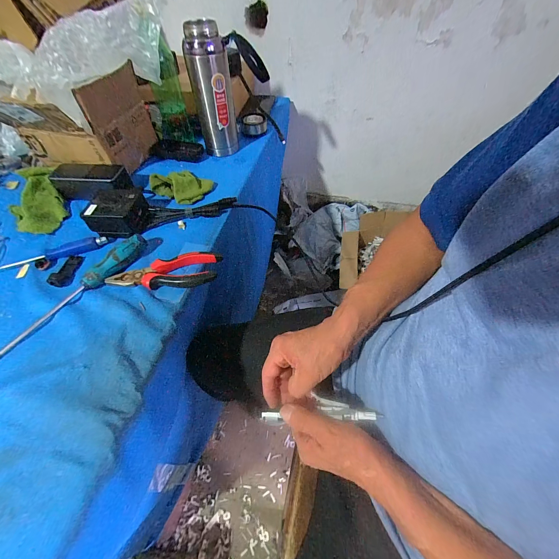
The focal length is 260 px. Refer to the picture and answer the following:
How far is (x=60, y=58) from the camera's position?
46.6 centimetres

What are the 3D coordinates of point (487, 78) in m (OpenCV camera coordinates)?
(0.534, -0.517, 0.669)

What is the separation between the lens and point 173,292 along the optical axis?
379 millimetres

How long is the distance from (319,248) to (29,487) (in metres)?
0.954

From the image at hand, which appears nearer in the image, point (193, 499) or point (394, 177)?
point (193, 499)

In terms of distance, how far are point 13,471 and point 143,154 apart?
22.40 inches

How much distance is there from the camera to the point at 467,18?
1.967 feet

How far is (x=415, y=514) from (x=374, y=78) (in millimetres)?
906

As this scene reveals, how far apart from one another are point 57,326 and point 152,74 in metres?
0.468

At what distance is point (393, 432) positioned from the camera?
280 millimetres

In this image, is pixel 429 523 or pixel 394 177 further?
pixel 394 177

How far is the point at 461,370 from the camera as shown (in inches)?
8.95

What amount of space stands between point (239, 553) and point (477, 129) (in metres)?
1.324

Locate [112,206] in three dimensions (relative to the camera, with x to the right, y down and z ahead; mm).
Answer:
(-275, -120, 431)

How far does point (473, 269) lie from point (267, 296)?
2.793 feet

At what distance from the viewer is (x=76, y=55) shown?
1.542 feet

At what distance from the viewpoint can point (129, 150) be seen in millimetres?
546

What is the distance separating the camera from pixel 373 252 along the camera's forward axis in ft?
3.349

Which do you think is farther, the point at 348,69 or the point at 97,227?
the point at 348,69

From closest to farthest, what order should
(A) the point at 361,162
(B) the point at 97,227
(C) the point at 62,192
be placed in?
(B) the point at 97,227, (C) the point at 62,192, (A) the point at 361,162

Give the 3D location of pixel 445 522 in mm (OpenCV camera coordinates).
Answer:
(147, 215, 231)

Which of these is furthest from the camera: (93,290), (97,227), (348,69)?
(348,69)

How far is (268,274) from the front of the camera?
1027 millimetres
